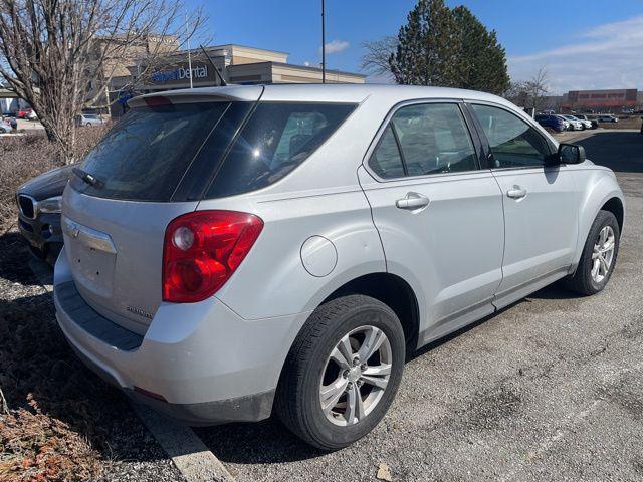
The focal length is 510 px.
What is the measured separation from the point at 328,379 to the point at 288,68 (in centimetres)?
4122

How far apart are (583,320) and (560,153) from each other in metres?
1.36

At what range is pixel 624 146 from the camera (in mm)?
25531

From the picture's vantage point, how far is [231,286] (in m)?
2.04

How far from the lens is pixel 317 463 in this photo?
2480mm

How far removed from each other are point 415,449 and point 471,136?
6.39 feet

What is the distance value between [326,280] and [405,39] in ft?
119

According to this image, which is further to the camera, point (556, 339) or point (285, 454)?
point (556, 339)

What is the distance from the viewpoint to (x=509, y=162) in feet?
11.7

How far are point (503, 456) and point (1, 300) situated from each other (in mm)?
4029

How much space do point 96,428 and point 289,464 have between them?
0.98 metres

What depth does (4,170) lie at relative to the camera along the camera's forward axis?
6.29 meters

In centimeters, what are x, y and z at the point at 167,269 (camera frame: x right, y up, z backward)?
(-63, -12, -207)

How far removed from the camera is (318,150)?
2.41 m

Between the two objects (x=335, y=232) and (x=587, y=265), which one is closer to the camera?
(x=335, y=232)

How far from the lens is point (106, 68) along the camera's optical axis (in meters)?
9.23

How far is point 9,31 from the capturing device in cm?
767

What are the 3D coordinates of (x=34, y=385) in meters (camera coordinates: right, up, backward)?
(-1.58, -0.79, -2.80)

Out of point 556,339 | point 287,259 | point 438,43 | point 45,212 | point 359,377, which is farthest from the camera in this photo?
point 438,43

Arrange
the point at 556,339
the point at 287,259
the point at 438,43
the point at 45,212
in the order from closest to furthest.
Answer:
the point at 287,259 < the point at 556,339 < the point at 45,212 < the point at 438,43

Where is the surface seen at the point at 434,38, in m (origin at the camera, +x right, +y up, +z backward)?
(7.76, 13.90, -34.94)

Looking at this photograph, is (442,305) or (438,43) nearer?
(442,305)

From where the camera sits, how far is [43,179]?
5.11 meters
